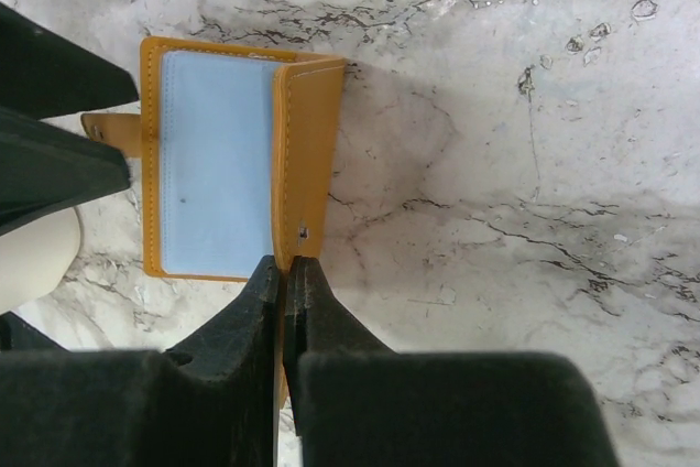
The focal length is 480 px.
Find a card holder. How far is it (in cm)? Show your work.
Pixel: (229, 136)
Endpoints: (194, 276), (218, 44)
Apparent size = sqrt((218 - 194)^2 + (276 - 44)^2) = 233 px
True size: about 8.4 cm
Depth = focal length * true size / apparent size = 480 * 8.4 / 233 = 17.3 cm
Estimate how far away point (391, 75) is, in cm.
17.9
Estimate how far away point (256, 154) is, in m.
0.16
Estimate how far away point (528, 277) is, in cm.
17.0
